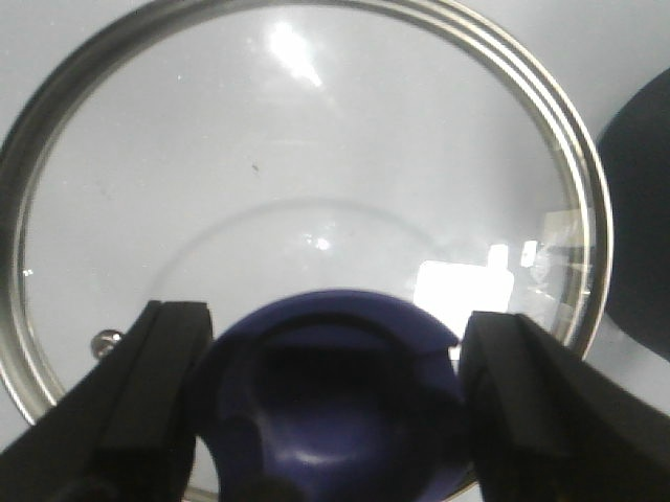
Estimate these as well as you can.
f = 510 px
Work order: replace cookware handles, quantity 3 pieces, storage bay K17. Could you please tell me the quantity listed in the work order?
3 pieces
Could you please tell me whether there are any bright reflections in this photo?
Yes, there are bright white reflections on the clear, shiny surface.
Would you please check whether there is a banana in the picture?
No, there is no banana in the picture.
Guess how far the navy knob at column 329, row 397 is from the lens. (Unit: centimetres) Don't use digits.
ten centimetres
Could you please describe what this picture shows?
Two dark gripper fingers are around a dark blue knob on a clear round lid with a metal rim, over a pale surface, with a dark object at the right edge.
